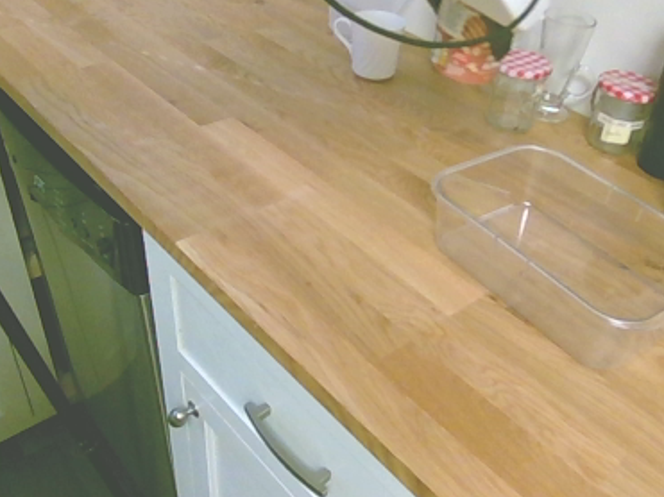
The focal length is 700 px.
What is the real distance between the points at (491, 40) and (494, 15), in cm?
7.6
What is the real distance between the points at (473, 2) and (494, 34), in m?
0.061
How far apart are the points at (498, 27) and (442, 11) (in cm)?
8.3
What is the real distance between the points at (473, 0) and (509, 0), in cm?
5.6
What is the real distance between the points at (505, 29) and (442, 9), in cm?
7.8
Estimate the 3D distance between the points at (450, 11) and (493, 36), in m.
0.084
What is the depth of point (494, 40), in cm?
65.7
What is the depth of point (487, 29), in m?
0.643
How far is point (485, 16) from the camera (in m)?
0.622
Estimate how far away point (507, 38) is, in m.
0.676
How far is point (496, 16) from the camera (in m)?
0.583
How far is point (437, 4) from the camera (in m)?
0.693
